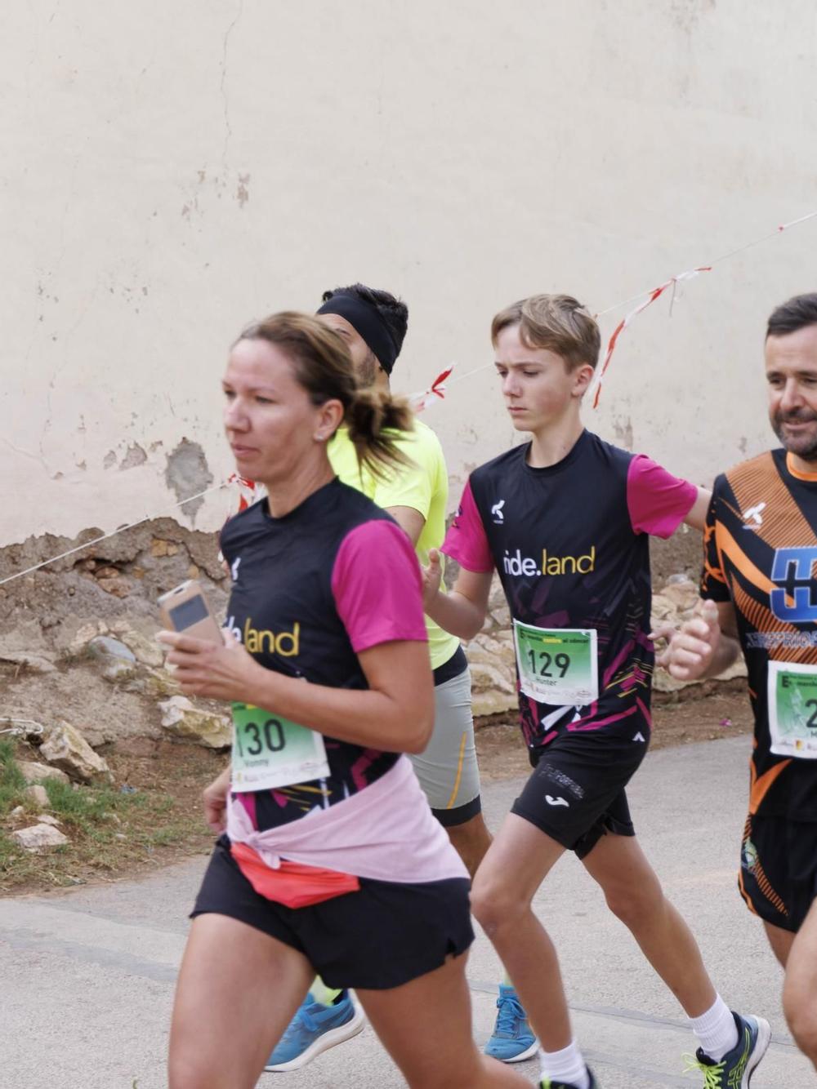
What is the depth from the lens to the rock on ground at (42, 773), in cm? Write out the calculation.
Edges: (15, 763), (69, 782)
Real span parallel to the image plane: about 22.3 cm
Span in pixels = sqrt((69 - 15)^2 + (782 - 763)^2) = 57 px
Focal length: about 3600 px
Depth = focal length * real span / span in pixels = 3600 * 22.3 / 57 = 1408.4 cm
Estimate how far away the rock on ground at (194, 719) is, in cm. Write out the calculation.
Edges: (158, 707), (231, 735)
Real span parallel to the image plane: about 34.5 cm
Span in pixels = sqrt((231 - 158)^2 + (735 - 707)^2) = 78 px
Depth = focal length * real span / span in pixels = 3600 * 34.5 / 78 = 1592.3 cm
